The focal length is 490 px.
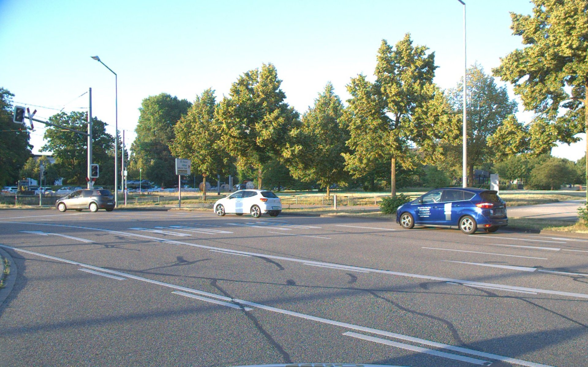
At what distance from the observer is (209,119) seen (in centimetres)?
4411

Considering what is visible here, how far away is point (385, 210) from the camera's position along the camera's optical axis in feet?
88.0

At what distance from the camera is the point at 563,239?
1566 centimetres

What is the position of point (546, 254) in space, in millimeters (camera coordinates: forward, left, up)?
(11973, -5995, -1702)

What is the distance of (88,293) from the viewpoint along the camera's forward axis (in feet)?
22.8

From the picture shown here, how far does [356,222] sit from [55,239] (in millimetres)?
12454

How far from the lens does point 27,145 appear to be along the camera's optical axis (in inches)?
2398

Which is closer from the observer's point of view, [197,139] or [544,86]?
[544,86]

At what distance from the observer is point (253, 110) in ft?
108

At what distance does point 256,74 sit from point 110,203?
41.5 ft

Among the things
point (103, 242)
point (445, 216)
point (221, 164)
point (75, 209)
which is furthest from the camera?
point (221, 164)

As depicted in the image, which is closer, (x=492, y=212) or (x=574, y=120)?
(x=492, y=212)

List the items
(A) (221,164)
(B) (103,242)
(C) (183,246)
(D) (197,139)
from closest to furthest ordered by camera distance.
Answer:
(C) (183,246), (B) (103,242), (D) (197,139), (A) (221,164)

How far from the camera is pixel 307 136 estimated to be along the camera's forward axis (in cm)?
3335

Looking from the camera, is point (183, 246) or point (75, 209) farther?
point (75, 209)

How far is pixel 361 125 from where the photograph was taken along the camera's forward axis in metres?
26.7

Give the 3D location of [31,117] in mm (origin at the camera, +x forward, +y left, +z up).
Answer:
(31496, 17042, 3827)

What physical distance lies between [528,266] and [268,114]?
2397 centimetres

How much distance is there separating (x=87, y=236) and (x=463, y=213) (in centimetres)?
1263

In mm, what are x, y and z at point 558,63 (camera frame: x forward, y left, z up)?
(18342, -9616, 4144)

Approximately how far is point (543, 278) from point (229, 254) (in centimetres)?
642

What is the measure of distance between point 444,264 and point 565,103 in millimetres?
14969

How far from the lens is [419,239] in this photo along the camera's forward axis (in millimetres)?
15230
